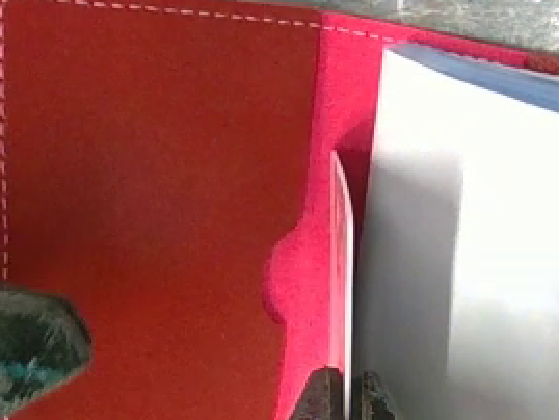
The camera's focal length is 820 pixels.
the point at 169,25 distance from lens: 0.139 meters
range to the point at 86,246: 0.142 meters
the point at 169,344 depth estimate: 0.156 meters
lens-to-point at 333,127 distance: 0.156 meters
